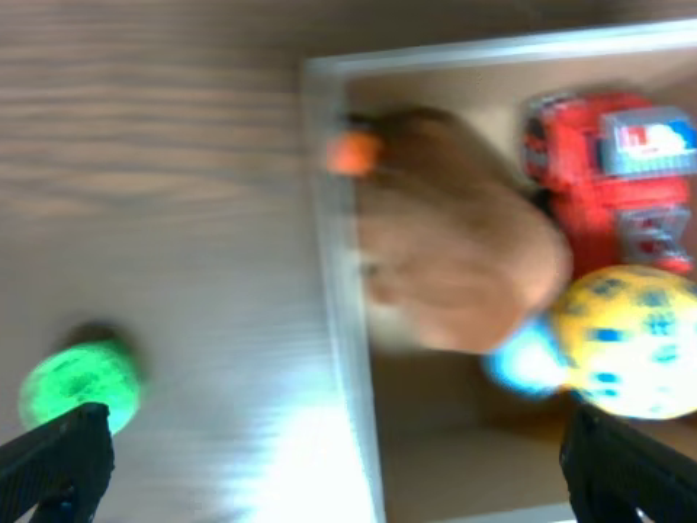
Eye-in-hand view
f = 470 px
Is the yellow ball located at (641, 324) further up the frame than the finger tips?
yes

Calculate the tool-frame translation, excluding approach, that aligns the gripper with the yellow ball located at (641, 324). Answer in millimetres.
right by 124 and down by 32

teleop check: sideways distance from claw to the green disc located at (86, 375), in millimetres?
left by 127

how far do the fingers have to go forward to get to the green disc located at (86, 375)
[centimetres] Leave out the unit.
12.2

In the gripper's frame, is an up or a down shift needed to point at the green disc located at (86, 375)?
down

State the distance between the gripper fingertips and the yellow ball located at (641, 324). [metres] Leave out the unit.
0.154

